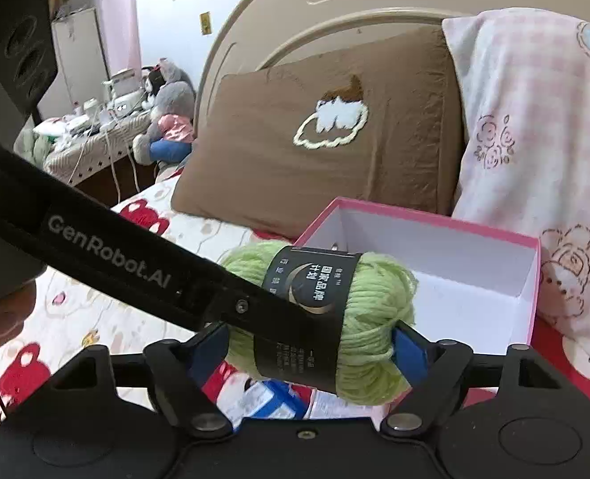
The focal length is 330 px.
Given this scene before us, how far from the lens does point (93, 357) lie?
73mm

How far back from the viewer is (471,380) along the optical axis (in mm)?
77

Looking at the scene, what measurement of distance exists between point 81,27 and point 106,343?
2989 mm

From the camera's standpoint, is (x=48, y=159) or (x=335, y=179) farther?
(x=48, y=159)

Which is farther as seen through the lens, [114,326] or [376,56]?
[114,326]

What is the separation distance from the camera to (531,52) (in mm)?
253

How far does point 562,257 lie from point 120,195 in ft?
4.795

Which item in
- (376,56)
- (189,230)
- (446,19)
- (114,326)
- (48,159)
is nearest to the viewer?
(446,19)

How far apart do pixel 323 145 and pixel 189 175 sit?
376mm

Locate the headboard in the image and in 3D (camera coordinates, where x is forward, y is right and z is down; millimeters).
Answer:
[396,2], at (420, 160, -389)

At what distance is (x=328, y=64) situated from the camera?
536 millimetres

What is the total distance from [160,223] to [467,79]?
70.2cm

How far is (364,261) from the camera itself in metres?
0.140

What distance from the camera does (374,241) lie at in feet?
1.562

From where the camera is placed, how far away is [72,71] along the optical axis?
2122 millimetres

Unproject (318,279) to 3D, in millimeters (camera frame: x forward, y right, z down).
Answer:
(133, 9, 16)

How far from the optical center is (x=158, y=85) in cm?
128.4

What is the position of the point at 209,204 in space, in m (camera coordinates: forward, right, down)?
(0.701, -0.185, -0.077)
